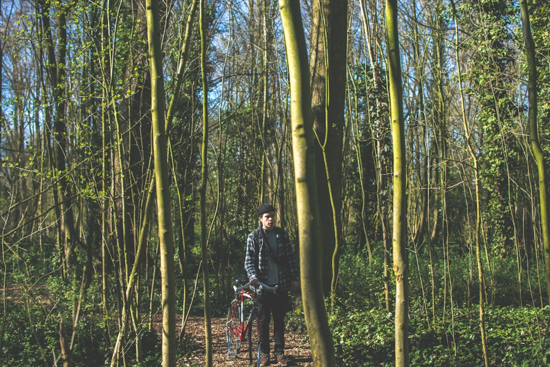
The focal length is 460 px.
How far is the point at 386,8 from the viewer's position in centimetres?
253

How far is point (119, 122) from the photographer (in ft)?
15.6

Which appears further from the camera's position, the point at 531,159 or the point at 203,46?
the point at 531,159

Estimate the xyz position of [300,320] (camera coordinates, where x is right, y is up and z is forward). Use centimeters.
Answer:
(39, -209, 695)

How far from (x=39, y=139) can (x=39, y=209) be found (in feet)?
9.04

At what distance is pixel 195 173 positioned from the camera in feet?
32.1

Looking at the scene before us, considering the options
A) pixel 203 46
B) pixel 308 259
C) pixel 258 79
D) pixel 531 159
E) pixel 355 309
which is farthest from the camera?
pixel 258 79

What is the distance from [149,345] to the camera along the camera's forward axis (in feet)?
19.7

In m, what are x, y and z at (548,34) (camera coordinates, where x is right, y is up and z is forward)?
(5.19, 2.83, 8.66)

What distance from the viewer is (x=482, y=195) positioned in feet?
60.6

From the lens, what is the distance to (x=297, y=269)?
5398mm

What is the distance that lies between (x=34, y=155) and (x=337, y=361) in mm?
4142

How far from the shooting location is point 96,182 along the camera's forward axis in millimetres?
5199

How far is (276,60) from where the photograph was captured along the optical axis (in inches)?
313

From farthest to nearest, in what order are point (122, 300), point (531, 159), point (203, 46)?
point (531, 159)
point (122, 300)
point (203, 46)

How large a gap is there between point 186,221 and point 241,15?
516 cm

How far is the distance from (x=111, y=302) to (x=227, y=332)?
6.14 feet

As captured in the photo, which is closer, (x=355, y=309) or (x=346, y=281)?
(x=355, y=309)

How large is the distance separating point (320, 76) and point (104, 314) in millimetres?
4628

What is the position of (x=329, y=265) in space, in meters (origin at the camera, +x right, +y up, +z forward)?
(0.86, -1.30, 7.22)

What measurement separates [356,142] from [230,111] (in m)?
2.66

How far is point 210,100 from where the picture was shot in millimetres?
9273
